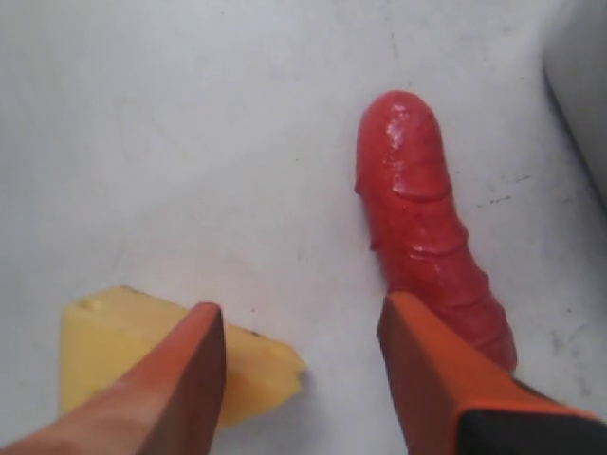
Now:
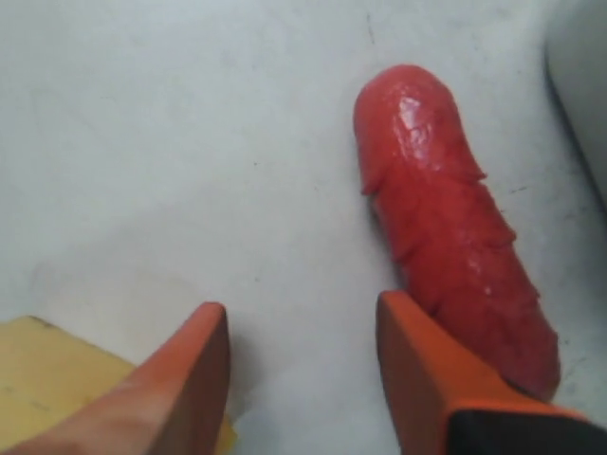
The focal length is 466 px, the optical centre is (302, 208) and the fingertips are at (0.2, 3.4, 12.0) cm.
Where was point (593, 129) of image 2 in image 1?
[583, 124]
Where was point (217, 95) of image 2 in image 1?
[265, 102]
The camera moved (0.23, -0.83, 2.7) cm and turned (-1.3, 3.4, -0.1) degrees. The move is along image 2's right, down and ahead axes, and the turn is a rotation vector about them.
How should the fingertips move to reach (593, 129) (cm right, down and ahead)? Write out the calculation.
Same point in image 1: (583, 124)
Lens distortion: small
With the camera's turn undone = (583, 124) rotated by (1.3, -3.4, 0.1) degrees = (548, 116)
Parallax in x = 548 - 593 = -45 px
Pixels from centre = 548 - 302 = 246 px
Depth = (focal length * move right - pixels from centre * move ahead) / parallax = (466 * 0.23 - 246 * 2.7) / (-45) = (107.18 - 664.2) / (-45) = -557.02 / (-45) = 12.4 cm
Right of the camera = (x - centre x) * depth / focal length = (593 - 302) * 12.4 / 466 = 7.7 cm
Down from the camera = (y - centre y) * depth / focal length = (129 - 208) * 12.4 / 466 = -2.1 cm
From the fingertips = (right, down, depth) - fingertips = (7.7, -2.1, 12.4) - (0.2, 3.4, 12.0) = (7.5, -5.5, 0.4) cm
Between the fingers? no
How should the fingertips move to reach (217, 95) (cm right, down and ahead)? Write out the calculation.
Same point in image 1: (265, 102)
Lens distortion: small
With the camera's turn undone = (265, 102) rotated by (1.3, -3.4, 0.1) degrees = (237, 90)
Parallax in x = 237 - 217 = 20 px
Pixels from centre = 237 - 302 = -65 px
Depth = (focal length * move right - pixels from centre * move ahead) / parallax = (466 * 0.23 - (-65) * 2.7) / 20 = (107.18 - (-175.5)) / 20 = 282.68 / 20 = 14.1 cm
Right of the camera = (x - centre x) * depth / focal length = (217 - 302) * 14.1 / 466 = -2.6 cm
Down from the camera = (y - centre y) * depth / focal length = (95 - 208) * 14.1 / 466 = -3.4 cm
From the fingertips = (right, down, depth) - fingertips = (-2.6, -3.4, 14.1) - (0.2, 3.4, 12.0) = (-2.8, -6.8, 2.1) cm
Between the fingers? no
